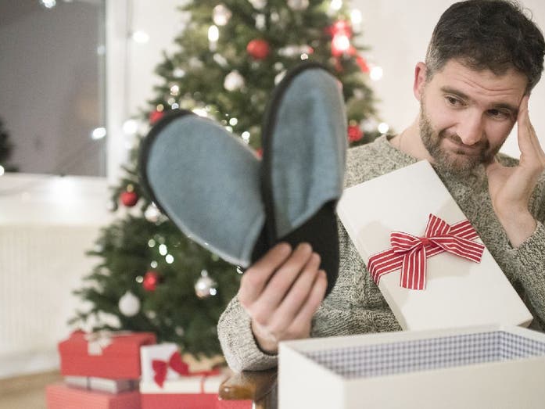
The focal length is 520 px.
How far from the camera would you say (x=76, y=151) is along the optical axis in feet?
10.1

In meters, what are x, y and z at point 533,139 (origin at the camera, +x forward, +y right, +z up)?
(1.03, 0.53, 0.13)

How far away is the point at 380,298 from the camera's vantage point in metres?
1.12

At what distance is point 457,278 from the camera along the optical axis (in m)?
0.94

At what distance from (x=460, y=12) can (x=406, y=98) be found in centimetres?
131

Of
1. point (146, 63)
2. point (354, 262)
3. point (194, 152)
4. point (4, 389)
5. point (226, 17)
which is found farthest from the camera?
point (146, 63)

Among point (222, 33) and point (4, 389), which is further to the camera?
point (4, 389)

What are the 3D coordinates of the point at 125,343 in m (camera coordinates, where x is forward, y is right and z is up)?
(2.05, -0.57, -0.54)

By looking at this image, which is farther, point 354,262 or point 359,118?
point 359,118

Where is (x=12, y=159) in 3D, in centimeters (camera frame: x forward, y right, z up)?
(289, -140, 25)

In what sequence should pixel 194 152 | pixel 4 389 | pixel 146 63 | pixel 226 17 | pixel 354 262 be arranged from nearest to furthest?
pixel 194 152 < pixel 354 262 < pixel 226 17 < pixel 4 389 < pixel 146 63

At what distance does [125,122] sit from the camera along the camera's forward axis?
3.19m

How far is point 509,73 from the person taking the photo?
3.45 ft

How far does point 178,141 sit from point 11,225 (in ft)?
8.18

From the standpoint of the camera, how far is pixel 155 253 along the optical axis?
221 cm

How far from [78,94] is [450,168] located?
250 cm

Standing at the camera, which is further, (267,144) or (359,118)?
(359,118)

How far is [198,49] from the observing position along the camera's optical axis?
7.21 feet

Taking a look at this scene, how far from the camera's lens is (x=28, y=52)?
2.91m

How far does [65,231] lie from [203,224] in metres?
2.56

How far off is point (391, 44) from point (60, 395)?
2.10 metres

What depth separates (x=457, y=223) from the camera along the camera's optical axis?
100cm

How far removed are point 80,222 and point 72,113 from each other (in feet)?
2.05
